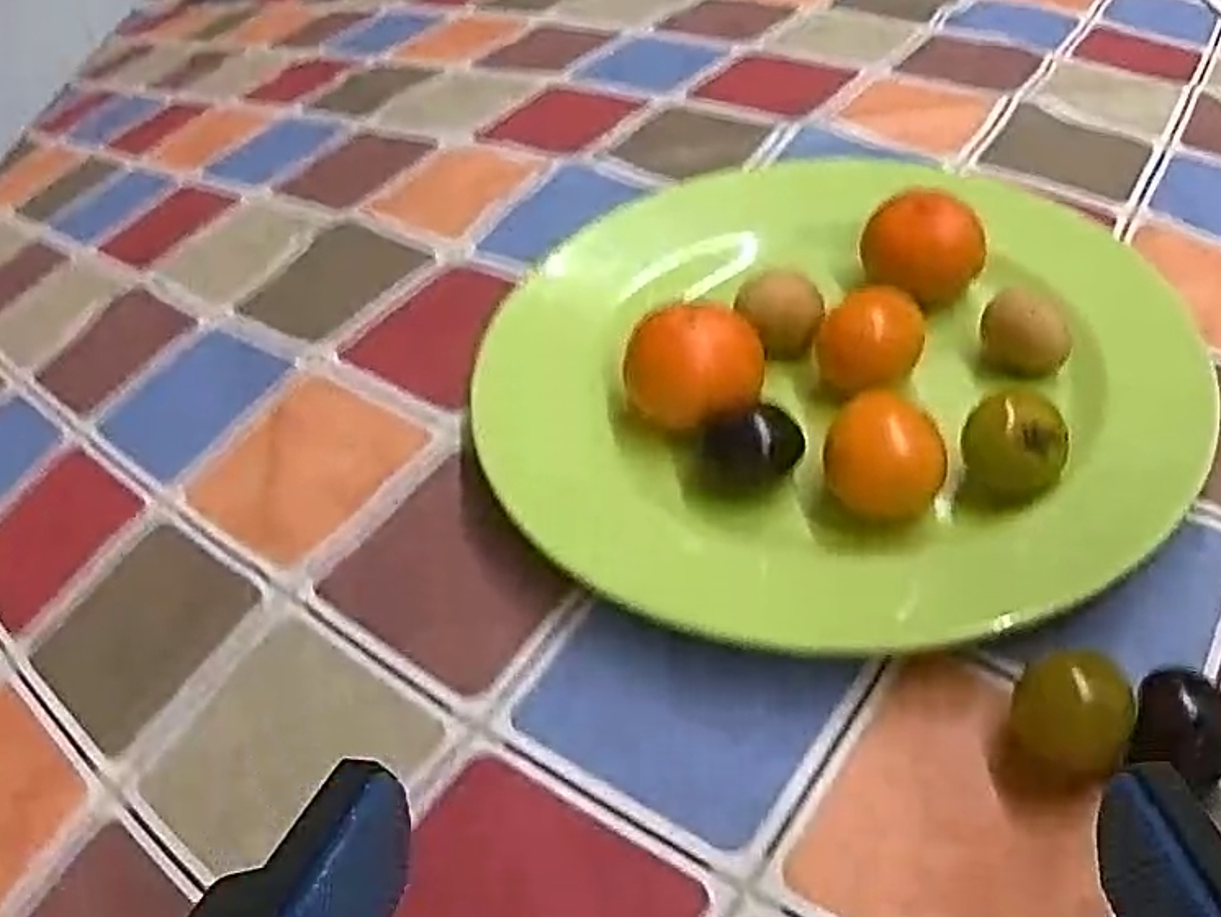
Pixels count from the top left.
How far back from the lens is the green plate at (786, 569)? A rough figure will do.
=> Maybe 24 cm.
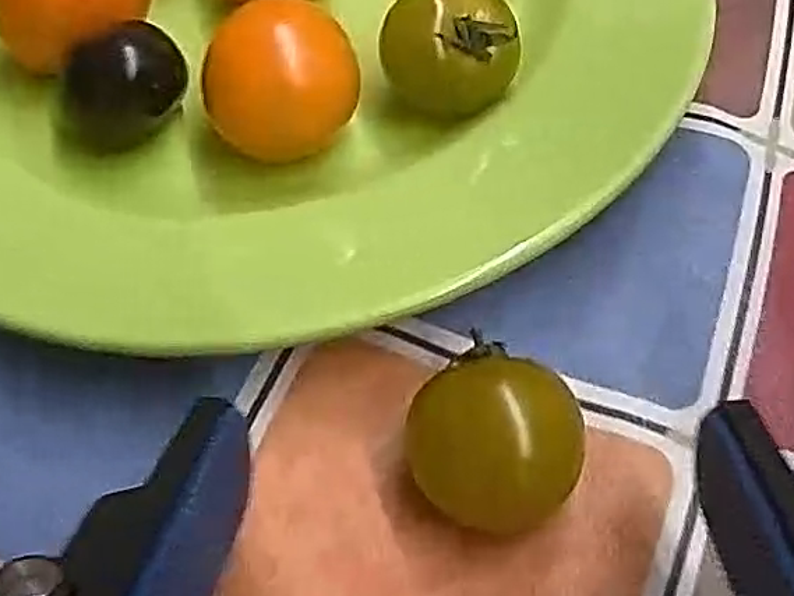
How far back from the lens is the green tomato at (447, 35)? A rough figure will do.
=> Maybe 16 cm.
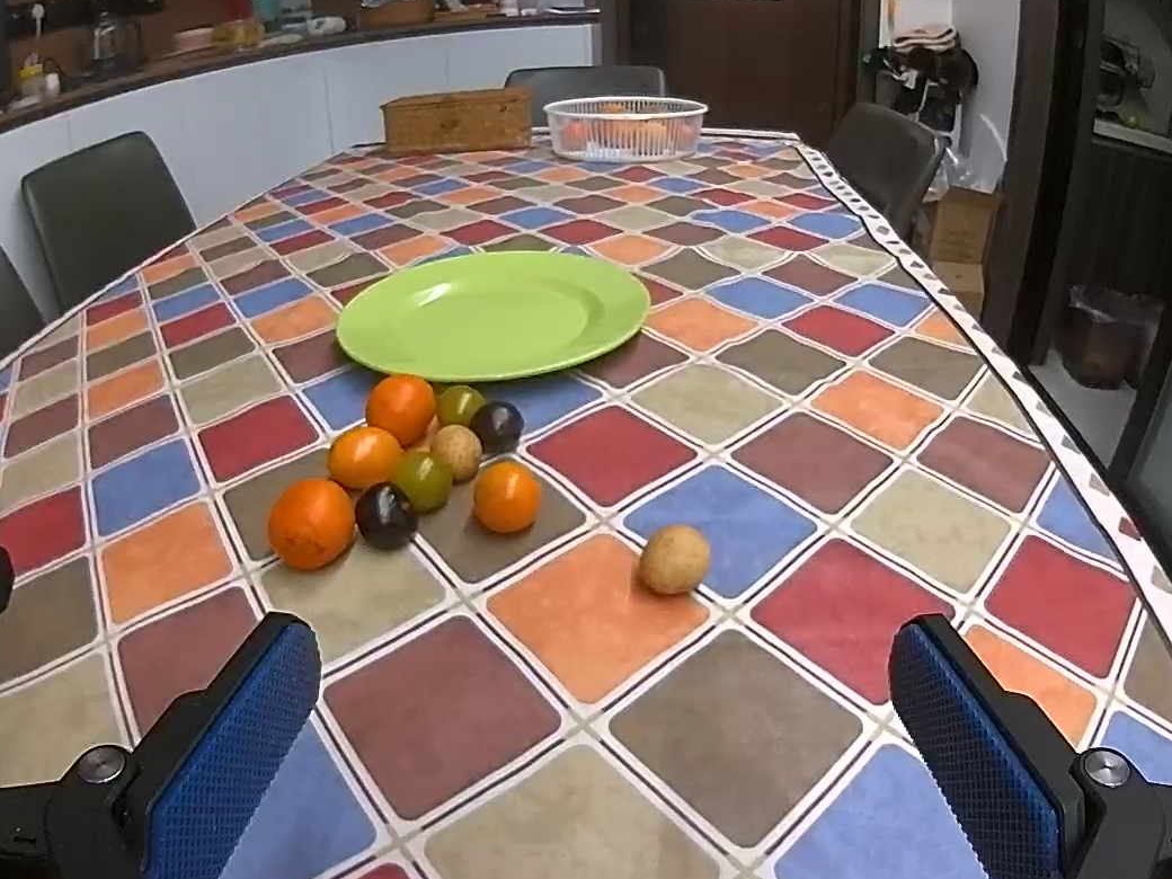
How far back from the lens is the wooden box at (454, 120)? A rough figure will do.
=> Maybe 109 cm.
